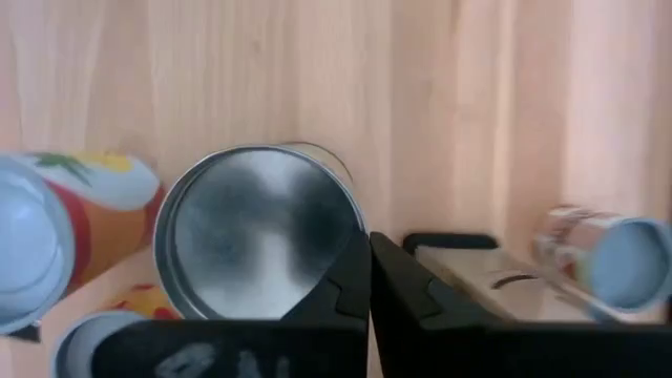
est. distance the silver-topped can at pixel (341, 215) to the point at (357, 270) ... 43 millimetres
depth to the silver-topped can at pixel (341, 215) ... 117 millimetres
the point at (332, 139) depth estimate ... 247 millimetres
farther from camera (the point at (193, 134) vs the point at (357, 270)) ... the point at (193, 134)
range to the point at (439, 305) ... 61 millimetres
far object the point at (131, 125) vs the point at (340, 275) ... the point at (131, 125)
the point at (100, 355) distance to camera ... 35 millimetres
